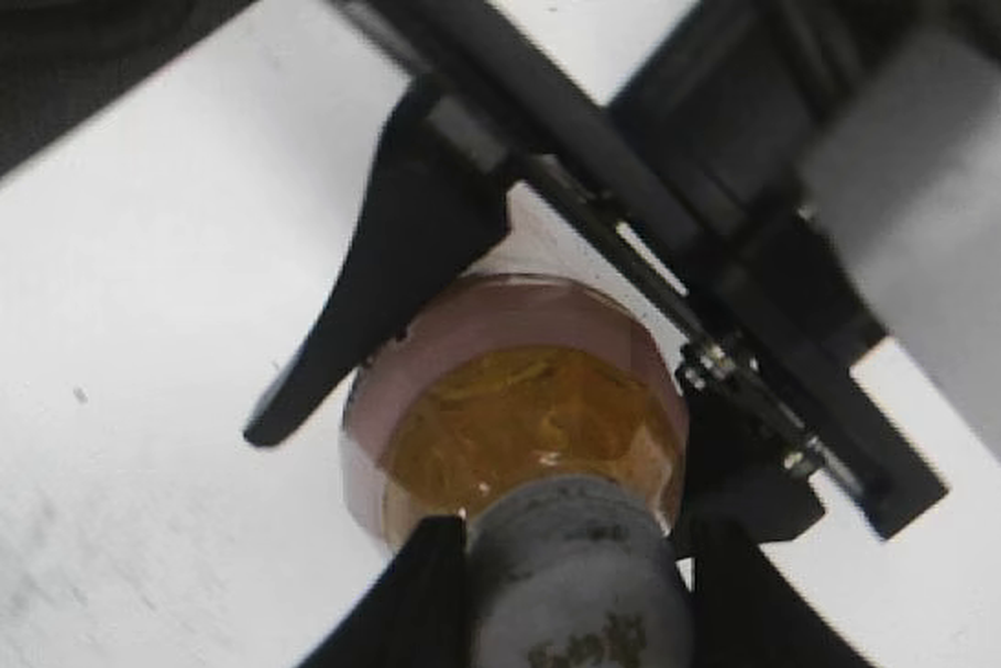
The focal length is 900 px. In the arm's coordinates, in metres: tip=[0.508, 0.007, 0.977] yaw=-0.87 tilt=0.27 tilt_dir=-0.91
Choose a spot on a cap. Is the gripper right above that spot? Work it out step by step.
Cap: pixel (578, 634)
Spot straight below the gripper: (582, 595)
Gap right in the image ~ -0.005 m
Gap up in the image ~ 0.007 m (measured parallel to the ground, though from here the point appears below the landing spot)
Image right, in the arm's axes = (cos(yaw), sin(yaw)) = (cos(-0.87), sin(-0.87)) = (0.645, -0.764)
Image up, in the arm's axes = (-sin(yaw), cos(yaw)) = (0.764, 0.645)
Move = gap right * image right + gap up * image up = -0.005 * (0.645, -0.764) + 0.007 * (0.764, 0.645) = (0.002, 0.008) m
Goal = tip + move = (0.508, 0.007) + (0.002, 0.008) = (0.510, 0.015) m
Distance to move = sqrt(0.002**2 + 0.008**2) = 0.008 m
Lined up (within 0.02 m)? 0.008 < 0.02, so yes
